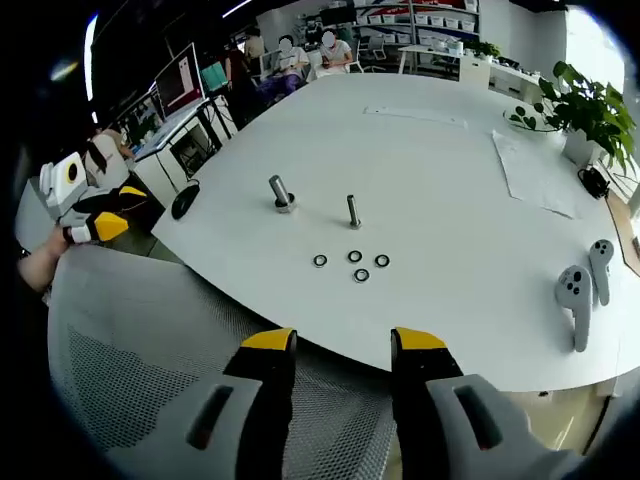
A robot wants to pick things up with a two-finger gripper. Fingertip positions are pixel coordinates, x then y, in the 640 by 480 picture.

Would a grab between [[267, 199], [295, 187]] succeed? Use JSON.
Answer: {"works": true}

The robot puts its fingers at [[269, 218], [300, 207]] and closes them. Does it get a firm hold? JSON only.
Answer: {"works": false, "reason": "misses"}

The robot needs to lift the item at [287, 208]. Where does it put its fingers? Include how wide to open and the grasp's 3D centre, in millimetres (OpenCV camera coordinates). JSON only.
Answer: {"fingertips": [[271, 204], [290, 182]], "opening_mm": 53, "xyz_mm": [-90, -73, 332]}

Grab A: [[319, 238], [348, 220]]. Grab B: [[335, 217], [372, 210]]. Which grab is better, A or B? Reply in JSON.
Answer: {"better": "B", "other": "misses"}

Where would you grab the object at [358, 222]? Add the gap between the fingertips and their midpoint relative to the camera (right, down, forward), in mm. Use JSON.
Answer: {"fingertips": [[348, 222], [359, 203]], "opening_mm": 35, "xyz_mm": [25, -34, 288]}

